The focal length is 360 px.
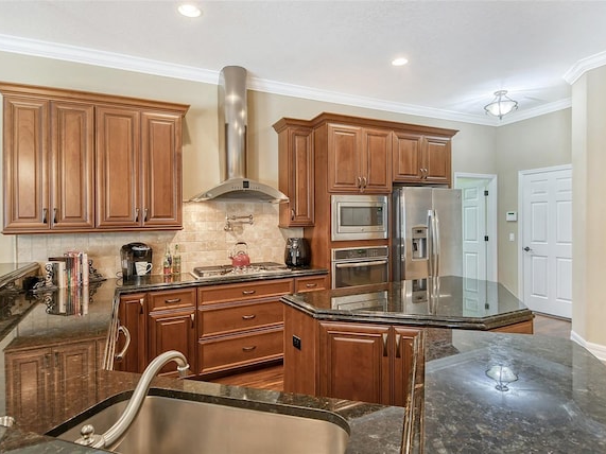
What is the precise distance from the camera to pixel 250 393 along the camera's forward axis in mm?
1081

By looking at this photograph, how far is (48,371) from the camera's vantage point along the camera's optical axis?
1253 mm

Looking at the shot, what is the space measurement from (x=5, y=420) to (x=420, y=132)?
14.2 ft

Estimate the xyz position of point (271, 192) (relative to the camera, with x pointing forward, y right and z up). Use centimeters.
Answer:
(360, -32, 34)

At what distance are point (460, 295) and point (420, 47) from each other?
2365 millimetres

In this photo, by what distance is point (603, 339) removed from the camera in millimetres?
3625

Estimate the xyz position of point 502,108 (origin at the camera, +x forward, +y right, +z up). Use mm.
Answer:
(4619, 2577, 1528)

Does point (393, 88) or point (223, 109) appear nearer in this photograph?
point (223, 109)

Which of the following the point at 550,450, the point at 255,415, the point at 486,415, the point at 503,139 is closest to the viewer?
the point at 550,450

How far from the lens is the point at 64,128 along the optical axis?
9.81 ft

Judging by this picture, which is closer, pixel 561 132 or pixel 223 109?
pixel 223 109

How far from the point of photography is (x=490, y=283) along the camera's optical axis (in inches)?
100

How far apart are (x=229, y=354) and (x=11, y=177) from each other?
227 centimetres

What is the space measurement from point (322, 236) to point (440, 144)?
6.47 feet

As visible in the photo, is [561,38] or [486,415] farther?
[561,38]

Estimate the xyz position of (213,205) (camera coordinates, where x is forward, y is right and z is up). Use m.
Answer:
(3.87, -0.95, 0.23)

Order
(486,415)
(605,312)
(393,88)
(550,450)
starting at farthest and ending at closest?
(393,88)
(605,312)
(486,415)
(550,450)

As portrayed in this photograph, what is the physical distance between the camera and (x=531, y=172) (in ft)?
17.3

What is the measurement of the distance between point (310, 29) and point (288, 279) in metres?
2.23

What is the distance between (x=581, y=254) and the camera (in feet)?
12.6

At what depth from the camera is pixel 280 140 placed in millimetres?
4127

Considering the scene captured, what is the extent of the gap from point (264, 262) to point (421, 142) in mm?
2349

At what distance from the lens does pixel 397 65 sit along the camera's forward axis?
3.73m
